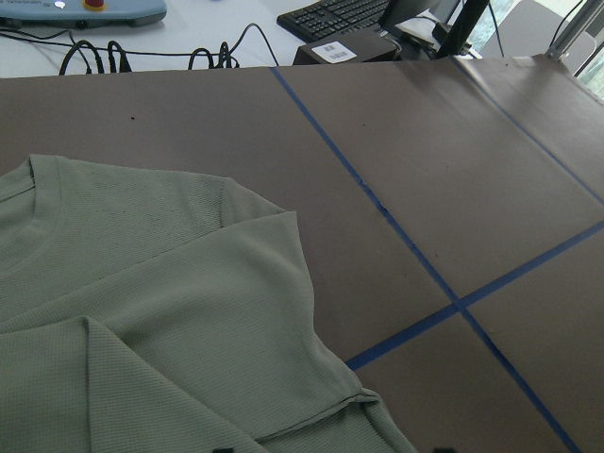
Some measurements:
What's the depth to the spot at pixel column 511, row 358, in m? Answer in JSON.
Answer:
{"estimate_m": 0.411}
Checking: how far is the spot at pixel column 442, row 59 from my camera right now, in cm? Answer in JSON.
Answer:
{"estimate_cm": 75.7}
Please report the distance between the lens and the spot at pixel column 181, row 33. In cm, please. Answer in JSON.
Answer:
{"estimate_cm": 74.2}
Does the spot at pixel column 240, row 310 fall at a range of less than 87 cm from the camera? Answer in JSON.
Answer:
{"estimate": true}
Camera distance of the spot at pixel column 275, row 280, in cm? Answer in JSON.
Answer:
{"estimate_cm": 37.7}
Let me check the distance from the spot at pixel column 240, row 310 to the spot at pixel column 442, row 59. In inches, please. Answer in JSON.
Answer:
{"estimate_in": 24.2}
